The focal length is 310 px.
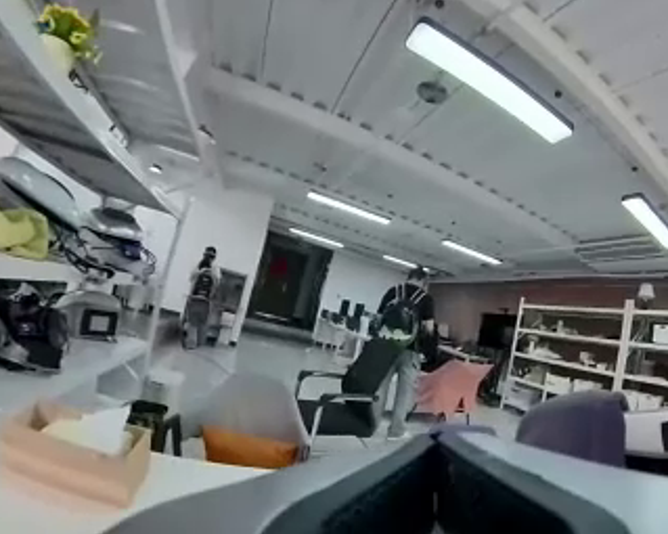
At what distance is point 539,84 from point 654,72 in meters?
0.776

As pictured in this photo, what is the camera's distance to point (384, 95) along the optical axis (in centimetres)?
253.2

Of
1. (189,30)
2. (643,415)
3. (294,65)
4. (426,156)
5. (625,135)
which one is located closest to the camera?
(643,415)

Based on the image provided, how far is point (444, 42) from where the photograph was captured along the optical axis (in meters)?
1.385

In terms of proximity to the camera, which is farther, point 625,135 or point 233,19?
point 233,19

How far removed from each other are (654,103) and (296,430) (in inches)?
111.15

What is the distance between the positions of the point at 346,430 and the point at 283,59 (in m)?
2.832

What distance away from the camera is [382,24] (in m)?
1.813

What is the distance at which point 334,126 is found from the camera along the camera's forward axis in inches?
119.79

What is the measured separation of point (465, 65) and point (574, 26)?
69.9cm

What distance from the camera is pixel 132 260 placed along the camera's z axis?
1.550m

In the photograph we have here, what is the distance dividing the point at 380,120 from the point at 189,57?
67.73 inches

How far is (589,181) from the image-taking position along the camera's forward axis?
2.398 m

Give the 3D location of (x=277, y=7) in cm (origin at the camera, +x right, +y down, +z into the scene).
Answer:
(-49.4, -179.1, 194.4)

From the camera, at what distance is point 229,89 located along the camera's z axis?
2.846 metres

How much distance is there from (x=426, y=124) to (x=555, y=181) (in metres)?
1.483

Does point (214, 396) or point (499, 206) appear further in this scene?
point (499, 206)

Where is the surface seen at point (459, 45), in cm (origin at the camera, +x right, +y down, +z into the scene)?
(57.5, -116.4, 136.0)

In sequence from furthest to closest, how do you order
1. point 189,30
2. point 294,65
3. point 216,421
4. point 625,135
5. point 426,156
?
point 426,156, point 294,65, point 189,30, point 625,135, point 216,421

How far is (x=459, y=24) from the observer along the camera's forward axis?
156.1 centimetres

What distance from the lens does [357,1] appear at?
1.706 m

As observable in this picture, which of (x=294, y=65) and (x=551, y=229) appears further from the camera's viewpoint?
(x=551, y=229)

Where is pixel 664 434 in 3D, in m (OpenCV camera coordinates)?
(0.187, 0.102, 0.105)
